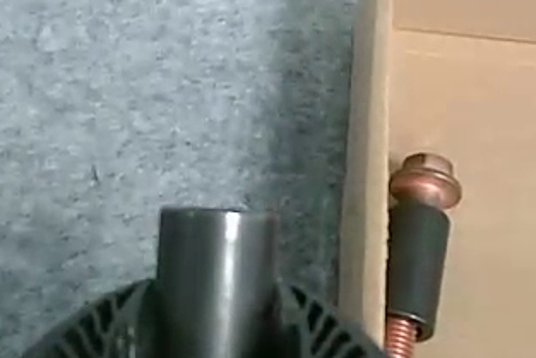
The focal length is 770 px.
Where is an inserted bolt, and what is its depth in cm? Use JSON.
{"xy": [423, 189], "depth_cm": 21.0}
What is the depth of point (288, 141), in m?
0.238
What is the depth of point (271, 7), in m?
0.269
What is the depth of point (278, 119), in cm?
24.2
